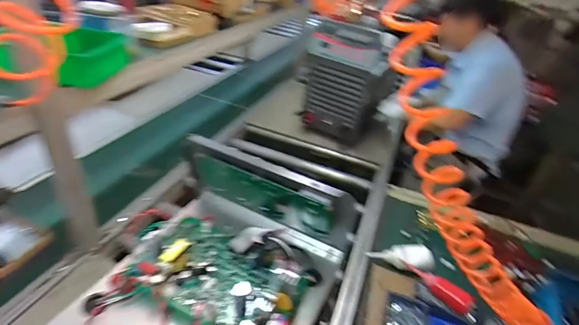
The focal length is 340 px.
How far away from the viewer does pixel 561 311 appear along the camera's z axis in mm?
756

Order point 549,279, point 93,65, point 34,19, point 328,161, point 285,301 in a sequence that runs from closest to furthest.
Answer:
point 285,301 → point 34,19 → point 93,65 → point 549,279 → point 328,161

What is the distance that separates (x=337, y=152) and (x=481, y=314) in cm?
75.6

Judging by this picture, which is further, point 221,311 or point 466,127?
point 466,127

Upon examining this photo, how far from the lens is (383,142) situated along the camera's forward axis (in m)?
1.44

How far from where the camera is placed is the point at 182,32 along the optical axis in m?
1.03

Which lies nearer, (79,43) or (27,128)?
(27,128)

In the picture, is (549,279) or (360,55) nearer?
(549,279)

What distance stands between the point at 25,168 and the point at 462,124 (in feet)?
4.59

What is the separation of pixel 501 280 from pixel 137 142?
4.516ft

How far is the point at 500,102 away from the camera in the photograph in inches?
45.33

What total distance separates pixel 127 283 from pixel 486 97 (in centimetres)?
124.7

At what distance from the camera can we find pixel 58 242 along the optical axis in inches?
31.38

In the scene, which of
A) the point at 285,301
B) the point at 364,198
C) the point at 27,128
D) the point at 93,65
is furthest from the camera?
the point at 364,198

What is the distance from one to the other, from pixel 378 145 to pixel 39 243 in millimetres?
1202

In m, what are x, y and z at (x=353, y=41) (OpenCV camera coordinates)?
(0.227, -0.428, 1.185)

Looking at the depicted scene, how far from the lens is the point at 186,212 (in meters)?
0.56

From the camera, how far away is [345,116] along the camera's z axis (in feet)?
4.27

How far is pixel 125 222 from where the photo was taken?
0.92 m

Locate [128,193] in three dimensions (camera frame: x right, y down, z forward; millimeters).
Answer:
(-541, 106, 1125)

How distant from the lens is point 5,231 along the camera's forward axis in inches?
32.64

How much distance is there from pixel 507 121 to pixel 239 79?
1.54 meters

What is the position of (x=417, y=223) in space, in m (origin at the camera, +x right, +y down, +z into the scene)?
(0.390, 0.187, 1.023)
